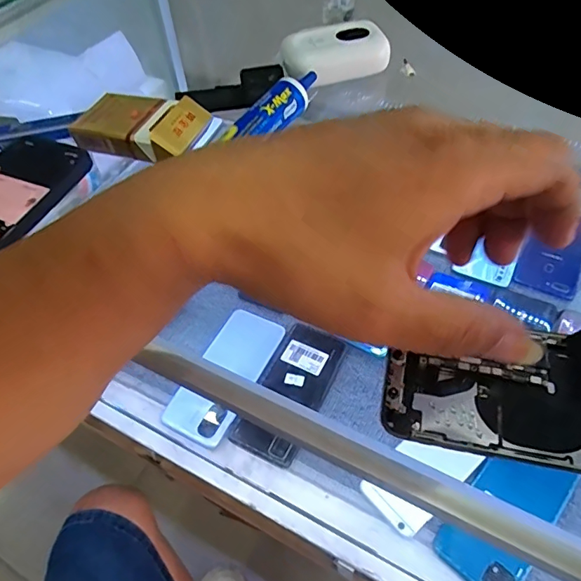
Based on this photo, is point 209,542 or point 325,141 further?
point 209,542

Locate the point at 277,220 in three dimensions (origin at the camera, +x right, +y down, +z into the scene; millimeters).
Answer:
(-4, -23, 155)

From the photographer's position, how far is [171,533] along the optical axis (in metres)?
1.081

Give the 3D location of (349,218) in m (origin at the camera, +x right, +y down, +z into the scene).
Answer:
(0.019, -0.023, 0.148)

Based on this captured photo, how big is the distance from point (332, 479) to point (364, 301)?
370 mm

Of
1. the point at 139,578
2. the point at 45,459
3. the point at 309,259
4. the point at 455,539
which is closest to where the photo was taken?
the point at 309,259

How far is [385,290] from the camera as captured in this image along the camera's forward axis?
0.150 m

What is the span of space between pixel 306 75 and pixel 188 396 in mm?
352

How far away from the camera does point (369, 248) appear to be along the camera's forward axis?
14.8cm

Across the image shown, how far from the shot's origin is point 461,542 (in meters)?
0.424

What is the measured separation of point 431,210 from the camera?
149 millimetres

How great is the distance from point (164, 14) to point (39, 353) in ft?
2.468

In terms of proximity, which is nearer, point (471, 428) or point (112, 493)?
point (471, 428)

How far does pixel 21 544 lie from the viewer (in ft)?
3.372

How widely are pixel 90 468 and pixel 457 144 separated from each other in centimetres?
115.3

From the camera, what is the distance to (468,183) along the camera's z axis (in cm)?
15.0

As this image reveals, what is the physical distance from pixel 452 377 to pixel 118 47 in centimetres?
73.0

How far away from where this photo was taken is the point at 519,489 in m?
0.453

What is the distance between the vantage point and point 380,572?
0.427 metres

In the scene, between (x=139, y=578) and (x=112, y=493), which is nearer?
(x=139, y=578)

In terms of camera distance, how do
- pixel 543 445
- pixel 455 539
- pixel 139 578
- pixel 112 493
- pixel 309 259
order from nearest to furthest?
pixel 309 259, pixel 543 445, pixel 455 539, pixel 139 578, pixel 112 493

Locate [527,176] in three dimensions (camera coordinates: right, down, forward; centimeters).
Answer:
(8.2, -3.9, 16.1)

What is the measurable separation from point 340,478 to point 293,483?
1.92 inches
